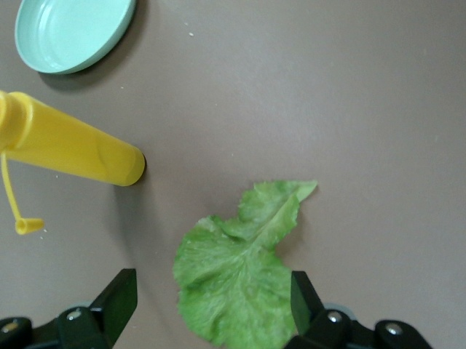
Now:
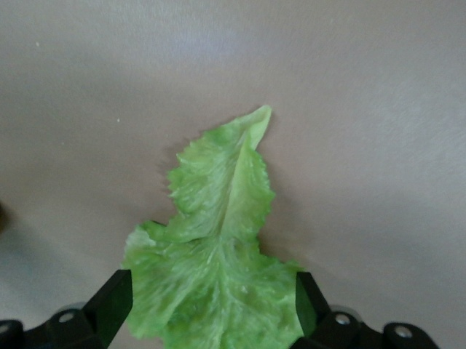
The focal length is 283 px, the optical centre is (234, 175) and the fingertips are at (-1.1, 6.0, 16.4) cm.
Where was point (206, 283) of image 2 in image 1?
[229, 270]
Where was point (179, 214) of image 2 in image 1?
[236, 219]
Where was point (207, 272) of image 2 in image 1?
[234, 262]
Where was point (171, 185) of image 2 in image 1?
[241, 200]
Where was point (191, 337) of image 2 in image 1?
[201, 300]
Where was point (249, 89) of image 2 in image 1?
[311, 169]
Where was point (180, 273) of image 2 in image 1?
[218, 252]
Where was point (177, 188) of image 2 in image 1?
[243, 203]
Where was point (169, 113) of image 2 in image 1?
[261, 162]
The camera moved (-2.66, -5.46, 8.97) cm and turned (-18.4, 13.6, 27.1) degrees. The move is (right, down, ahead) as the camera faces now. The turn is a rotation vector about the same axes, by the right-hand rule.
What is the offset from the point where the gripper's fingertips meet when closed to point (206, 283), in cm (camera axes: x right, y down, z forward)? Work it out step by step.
In image 1: (229, 270)
Lens distortion: small
Corrected for the turn = (229, 270) rotated by (18.4, -13.6, -27.1) degrees = (186, 187)
Parallax in y = 187 - 283 = -96 px
Pixels from centre = 187 - 175 = 12 px
Depth = (focal length * move down - pixels from centre * move ahead) / parallax = (283 * (-5.46) - 12 * 8.97) / (-96) = (-1545.18 - 107.64) / (-96) = -1652.82 / (-96) = 17.2 cm
Right of the camera = (x - centre x) * depth / focal length = (206 - 234) * 17.2 / 283 = -1.7 cm
Down from the camera = (y - centre y) * depth / focal length = (283 - 175) * 17.2 / 283 = 6.6 cm
From the fingertips = (right, down, depth) - fingertips = (-1.7, 6.6, 17.2) - (-1.1, 6.0, 16.4) = (-0.6, 0.6, 0.8) cm
Would the fingertips close on that exact spot? maybe
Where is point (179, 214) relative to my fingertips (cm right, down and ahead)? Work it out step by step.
In image 1: (236, 219)
Lens distortion: small
Corrected for the turn = (236, 219) rotated by (18.4, -13.6, -27.1) degrees = (168, 141)
Parallax in y = 141 - 214 = -73 px
Pixels from centre = 141 - 175 = -34 px
Depth = (focal length * move down - pixels from centre * move ahead) / parallax = (283 * (-5.46) - (-34) * 8.97) / (-73) = (-1545.18 - (-304.98)) / (-73) = -1240.2 / (-73) = 17.0 cm
Right of the camera = (x - centre x) * depth / focal length = (179 - 234) * 17.0 / 283 = -3.3 cm
Down from the camera = (y - centre y) * depth / focal length = (214 - 175) * 17.0 / 283 = 2.3 cm
From the fingertips = (right, down, depth) - fingertips = (-3.3, 2.3, 17.0) - (-1.1, 6.0, 16.4) = (-2.2, -3.7, 0.6) cm
Would the fingertips close on that exact spot? no
